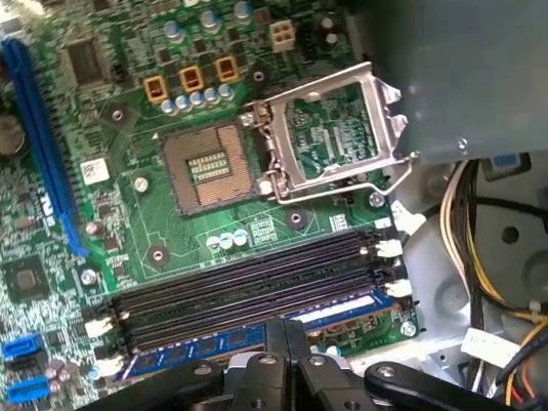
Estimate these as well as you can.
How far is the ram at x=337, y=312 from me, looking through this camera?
18.9 centimeters
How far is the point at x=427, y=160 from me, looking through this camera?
18.0 centimeters
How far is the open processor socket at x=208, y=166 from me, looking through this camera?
20.9 centimeters
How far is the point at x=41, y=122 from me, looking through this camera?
19.6 centimeters
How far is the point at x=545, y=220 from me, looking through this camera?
23.1 centimeters
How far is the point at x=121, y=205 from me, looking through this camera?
20.8 centimeters
